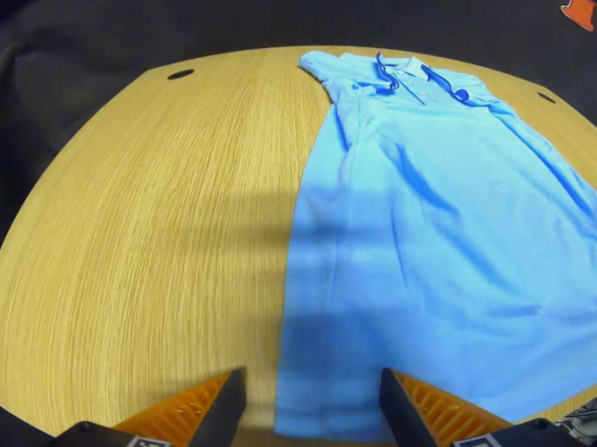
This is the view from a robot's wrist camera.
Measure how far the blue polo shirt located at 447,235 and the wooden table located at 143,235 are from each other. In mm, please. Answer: About 234 mm
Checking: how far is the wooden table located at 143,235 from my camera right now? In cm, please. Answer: About 20.9 cm
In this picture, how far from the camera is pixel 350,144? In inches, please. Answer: About 9.9 in
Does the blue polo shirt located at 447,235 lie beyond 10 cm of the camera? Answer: Yes
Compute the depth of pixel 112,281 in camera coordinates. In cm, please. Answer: About 18.2 cm
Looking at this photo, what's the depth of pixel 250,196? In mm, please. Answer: About 226 mm
